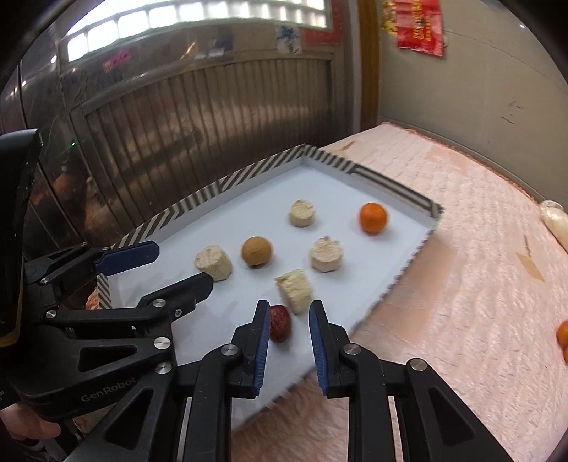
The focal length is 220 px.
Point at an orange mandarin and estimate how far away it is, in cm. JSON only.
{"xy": [372, 218], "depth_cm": 20.4}
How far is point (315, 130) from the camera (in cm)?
55.2
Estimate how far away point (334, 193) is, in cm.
27.2
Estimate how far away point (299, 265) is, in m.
0.200
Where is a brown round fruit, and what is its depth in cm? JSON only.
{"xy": [256, 251], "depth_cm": 18.8}
